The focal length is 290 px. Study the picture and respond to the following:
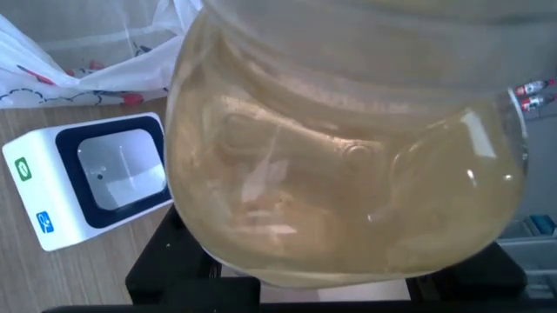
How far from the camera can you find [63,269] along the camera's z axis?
0.248 metres

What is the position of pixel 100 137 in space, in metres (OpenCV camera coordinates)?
(-0.155, -0.015, 0.246)

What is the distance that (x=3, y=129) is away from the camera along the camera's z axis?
0.237 m

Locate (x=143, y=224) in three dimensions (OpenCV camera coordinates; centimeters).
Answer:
(-15.3, 7.9, 31.8)

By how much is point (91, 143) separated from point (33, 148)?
1.52 inches

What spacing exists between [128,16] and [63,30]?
0.086 metres

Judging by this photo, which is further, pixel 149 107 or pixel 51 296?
pixel 149 107

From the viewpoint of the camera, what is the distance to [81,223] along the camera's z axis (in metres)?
0.220

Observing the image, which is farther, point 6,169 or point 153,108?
point 153,108

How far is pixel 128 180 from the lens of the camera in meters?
0.257

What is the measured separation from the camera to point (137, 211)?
0.839 feet

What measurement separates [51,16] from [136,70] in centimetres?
10.9

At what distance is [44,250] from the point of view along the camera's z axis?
0.790 ft

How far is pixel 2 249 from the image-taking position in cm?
22.0

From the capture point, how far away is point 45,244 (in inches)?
9.24

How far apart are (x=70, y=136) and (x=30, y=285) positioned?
12.7 cm

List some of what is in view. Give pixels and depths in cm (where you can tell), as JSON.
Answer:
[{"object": "bottle", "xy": [349, 149]}, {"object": "white barcode scanner", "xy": [96, 188], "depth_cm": 23.6}]

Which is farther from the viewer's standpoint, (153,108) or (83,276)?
(153,108)
